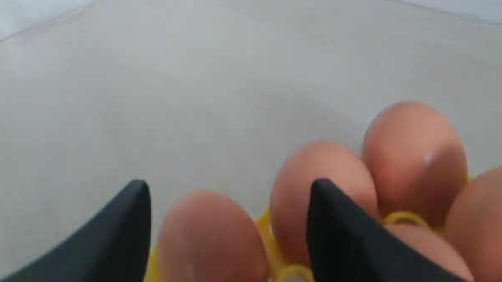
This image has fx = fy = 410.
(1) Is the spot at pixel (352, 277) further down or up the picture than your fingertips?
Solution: down
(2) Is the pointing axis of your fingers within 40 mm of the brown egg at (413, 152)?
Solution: nope
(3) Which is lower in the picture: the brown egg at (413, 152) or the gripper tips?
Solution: the gripper tips
